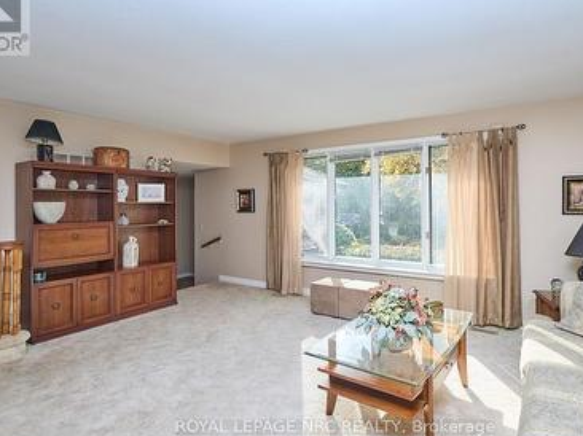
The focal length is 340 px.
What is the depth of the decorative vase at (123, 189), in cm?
424.6
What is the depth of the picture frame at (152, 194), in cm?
457.8
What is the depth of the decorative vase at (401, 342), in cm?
216.8
